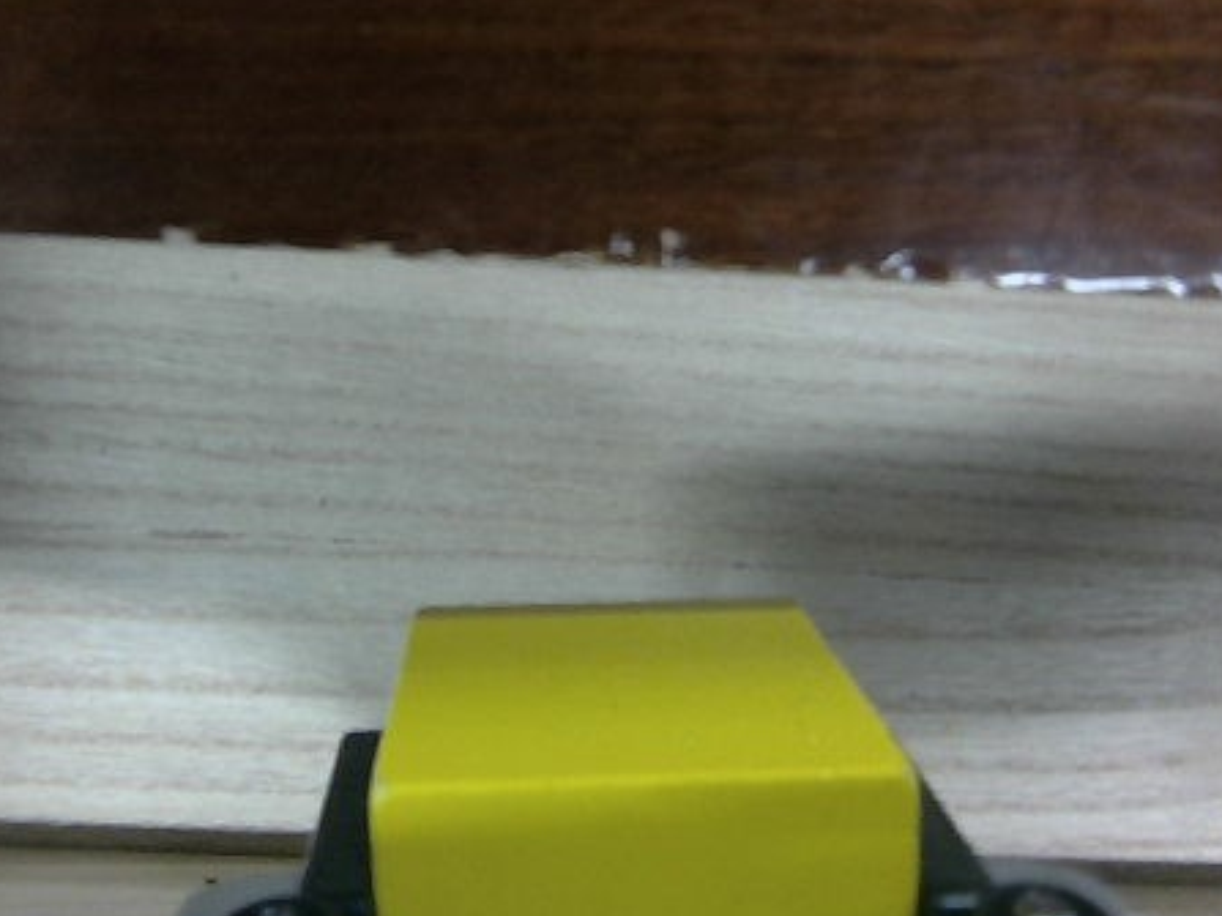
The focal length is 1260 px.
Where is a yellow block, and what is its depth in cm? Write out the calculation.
Pixel: (646, 799)
Edge pixels: (373, 798), (917, 798)
Size in the image = 917 - 373 = 544 px
Physical size ~ 4.9 cm
Depth = focal length * physical size / size in the image = 1260 * 4.9 / 544 = 11.3 cm
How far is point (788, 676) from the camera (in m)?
0.133
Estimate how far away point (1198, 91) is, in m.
0.121
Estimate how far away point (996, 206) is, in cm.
12.1
